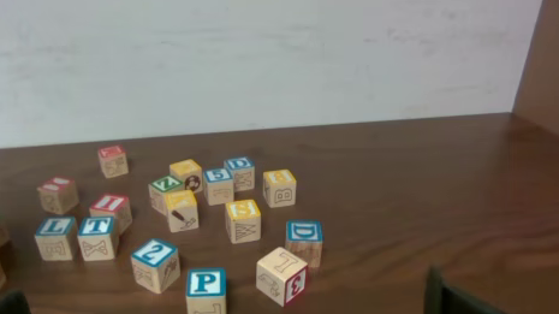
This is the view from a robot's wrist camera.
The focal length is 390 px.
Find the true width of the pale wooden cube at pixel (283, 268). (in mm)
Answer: approximately 42 millimeters
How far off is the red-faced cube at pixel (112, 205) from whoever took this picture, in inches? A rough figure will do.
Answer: approximately 16 inches
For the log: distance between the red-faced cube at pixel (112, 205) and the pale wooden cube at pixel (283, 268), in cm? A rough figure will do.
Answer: approximately 19 centimeters
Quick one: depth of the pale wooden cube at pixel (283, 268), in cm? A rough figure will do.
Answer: approximately 31 centimeters
